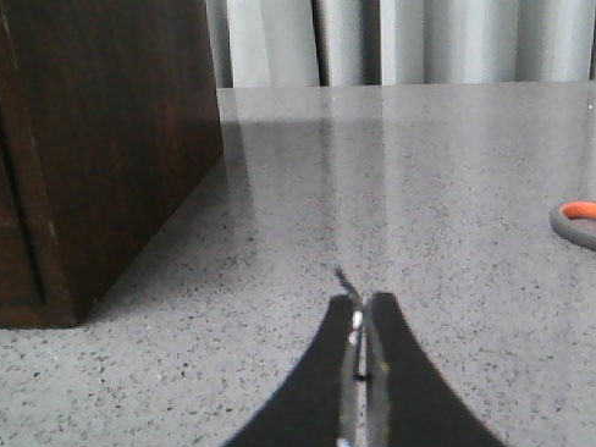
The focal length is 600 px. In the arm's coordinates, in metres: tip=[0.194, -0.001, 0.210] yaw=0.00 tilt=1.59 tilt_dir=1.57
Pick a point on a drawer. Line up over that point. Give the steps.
Drawer: at (3, 277)
Spot straight below the gripper: below the picture
Offset right in the picture ≈ -0.169 m
Offset up in the picture ≈ 0.143 m
Picture right, in the arm's axes = (cos(yaw), sin(yaw)) = (cos(0.00), sin(0.00)) = (1.000, 0.000)
Picture up, in the arm's axes = (-sin(yaw), cos(yaw)) = (0.000, 1.000)
Move = offset right · picture right + offset up · picture up = -0.169 · (1.000, 0.000) + 0.143 · (0.000, 1.000) = (-0.169, 0.143) m
Goal = tip + move = (0.194, -0.001) + (-0.169, 0.143) = (0.025, 0.142) m
Length of the move = √((-0.169)² + 0.143²) = 0.221 m
Already lined up (within 0.02 m)? 0.221 ≥ 0.02, so no
